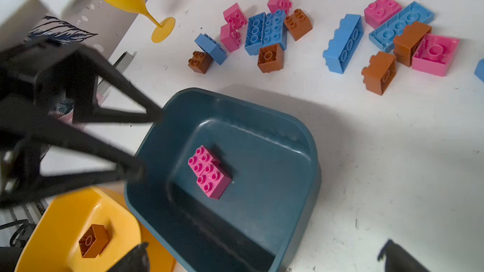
Alignment check: must the brown brick at pixel column 408, row 41 move left or right in the picture to be in line with the fixed gripper?
(A) right
(B) left

B

Which horizontal direction in the frame leads the light blue brick at pixel column 340, row 51 to the pink brick at pixel column 436, row 51?
(A) right
(B) left

A

Assess: does a 16 cm forward motion of the gripper take the fingertips past the brown brick at pixel column 408, row 41?
(A) Yes
(B) No

B

